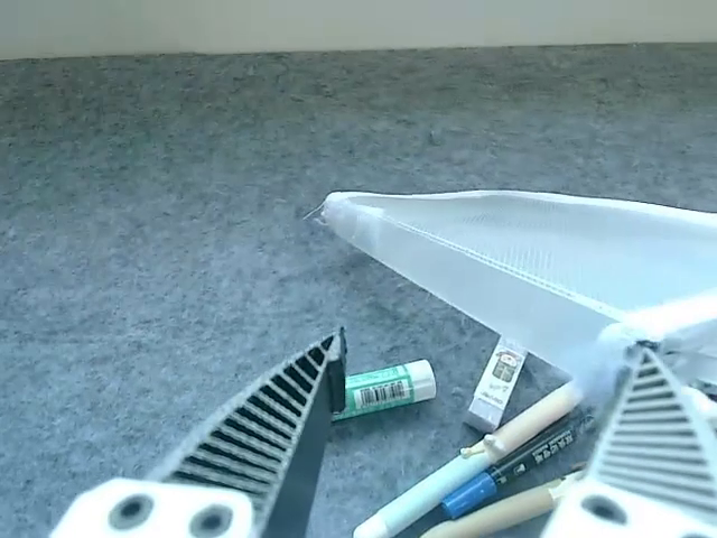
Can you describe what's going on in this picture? Two ribbed gripper fingers reach in from the bottom of the view over a grey, felt-like surface. A white mesh item with a pointed corner extends in from the right, and several small stationery-like items lie near the bottom. A pale wall or edge runs along the top.
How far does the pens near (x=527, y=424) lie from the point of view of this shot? 24.9 centimetres.
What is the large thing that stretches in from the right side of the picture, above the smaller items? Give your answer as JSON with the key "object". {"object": "white mesh item with a pointed corner"}
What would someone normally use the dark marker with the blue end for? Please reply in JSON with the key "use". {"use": "writing or drawing"}
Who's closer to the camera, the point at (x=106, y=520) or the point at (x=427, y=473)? The point at (x=106, y=520) is nearer the lens.
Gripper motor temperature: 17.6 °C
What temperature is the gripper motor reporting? The gripper motor is reporting 17.6 °C.
